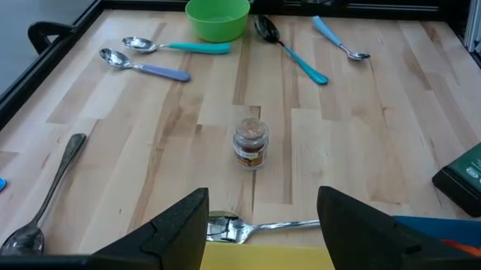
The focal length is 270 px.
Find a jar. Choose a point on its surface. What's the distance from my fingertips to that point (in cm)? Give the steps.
Where the fingertips would meet: pixel (264, 198), depth ≈ 11.0 cm
Jar: pixel (251, 132), depth ≈ 29.1 cm
Forward = object depth - fingertip depth = 29.1 - 11.0 = 18.1 cm
Right of the fingertips ≈ 0.2 cm
Down from the fingertips ≈ -3.9 cm
Distance = sqrt(forward^2 + right^2 + down^2) = sqrt(18.1^2 + 0.2^2 + (-3.9)^2) = 18.5 cm
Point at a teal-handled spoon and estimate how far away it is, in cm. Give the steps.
Position in the image: (141, 45)
Edge pixels: (124, 44), (229, 51)
Size in pixels = sqrt((229 - 124)^2 + (51 - 44)^2) = 105 px
Physical size ≈ 19.0 cm
Distance from the camera = focal length * physical size / size in pixels = 270 * 19.0 / 105 = 48.9 cm
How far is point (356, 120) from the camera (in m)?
0.38
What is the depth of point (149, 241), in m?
0.06
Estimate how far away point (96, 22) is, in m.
0.55
